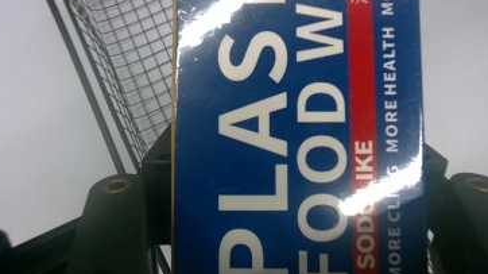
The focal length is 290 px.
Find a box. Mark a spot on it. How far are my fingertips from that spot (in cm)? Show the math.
Where the fingertips would meet: at (289, 145), depth ≈ 11.2 cm
Box: at (299, 204), depth ≈ 6.8 cm
Forward = object depth - fingertip depth = 6.8 - 11.2 = -4.4 cm
Right of the fingertips ≈ -0.1 cm
Down from the fingertips ≈ 1.3 cm
Total distance = √(forward² + right² + down²) = √((-4.4)² + (-0.1)² + 1.3²) = 4.6 cm
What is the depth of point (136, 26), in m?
0.28
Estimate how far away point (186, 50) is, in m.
0.07
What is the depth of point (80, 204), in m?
0.25
